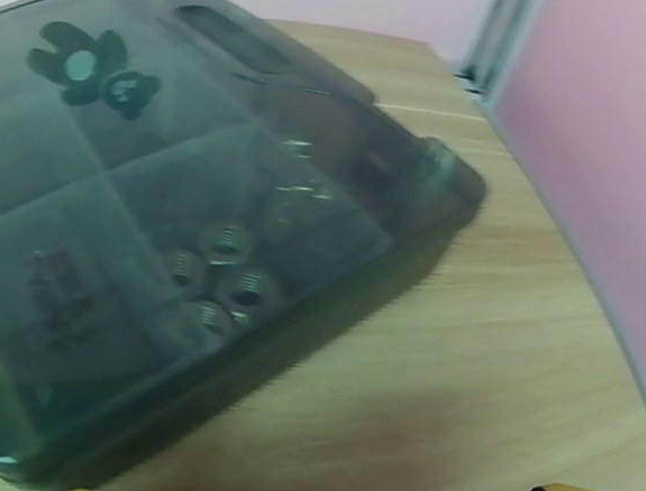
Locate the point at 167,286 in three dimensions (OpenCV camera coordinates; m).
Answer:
(-0.040, 0.010, 0.120)

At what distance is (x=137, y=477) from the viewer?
0.136 metres

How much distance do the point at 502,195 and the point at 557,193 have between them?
0.141 m

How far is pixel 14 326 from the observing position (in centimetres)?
10.0

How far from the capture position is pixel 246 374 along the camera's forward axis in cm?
13.8

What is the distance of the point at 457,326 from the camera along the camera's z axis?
8.32 inches

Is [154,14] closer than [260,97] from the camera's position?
No

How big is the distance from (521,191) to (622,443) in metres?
0.178

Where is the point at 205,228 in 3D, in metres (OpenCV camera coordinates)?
(-0.034, -0.005, 0.136)

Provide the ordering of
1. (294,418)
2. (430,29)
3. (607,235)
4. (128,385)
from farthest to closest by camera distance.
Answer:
(430,29)
(607,235)
(294,418)
(128,385)

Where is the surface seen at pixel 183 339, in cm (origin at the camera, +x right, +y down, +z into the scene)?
(-3.4, 2.2, 11.2)

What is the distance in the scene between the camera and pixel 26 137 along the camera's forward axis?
0.149 metres

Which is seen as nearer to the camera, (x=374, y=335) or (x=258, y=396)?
(x=258, y=396)

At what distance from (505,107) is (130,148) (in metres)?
0.415

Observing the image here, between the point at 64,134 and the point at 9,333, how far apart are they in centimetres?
8.4

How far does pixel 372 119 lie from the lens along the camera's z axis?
0.649 feet

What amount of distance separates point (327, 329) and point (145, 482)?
0.272 feet

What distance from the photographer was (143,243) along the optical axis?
0.127m

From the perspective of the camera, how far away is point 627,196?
314 mm

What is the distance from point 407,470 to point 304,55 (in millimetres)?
194

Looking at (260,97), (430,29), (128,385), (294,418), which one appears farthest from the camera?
(430,29)

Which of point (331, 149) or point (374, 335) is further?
point (374, 335)

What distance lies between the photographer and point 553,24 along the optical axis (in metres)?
0.371
